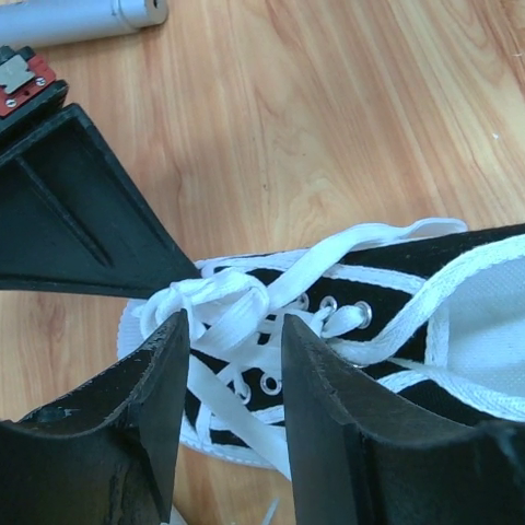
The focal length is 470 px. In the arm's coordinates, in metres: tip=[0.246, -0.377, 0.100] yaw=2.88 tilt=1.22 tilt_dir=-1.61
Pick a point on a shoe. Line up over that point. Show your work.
Shoe: pixel (516, 323)
Where the gripper would land: (254, 327)
Offset right in the image ≈ 0.077 m
Offset up in the image ≈ 0.001 m
Image right, in the arm's axes = (cos(yaw), sin(yaw)) = (cos(2.88), sin(2.88)) = (-0.966, 0.259)
Image up, in the arm's axes = (-sin(yaw), cos(yaw)) = (-0.259, -0.966)
Move = offset right * image right + offset up * image up = 0.077 * (-0.966, 0.259) + 0.001 * (-0.259, -0.966) = (-0.075, 0.019) m
New position = tip + move = (0.246, -0.377) + (-0.075, 0.019) = (0.171, -0.358) m
Length of the move = sqrt((-0.075)^2 + 0.019^2) = 0.077 m
Lined up already (within 0.02 m)? 0.077 >= 0.02, so no
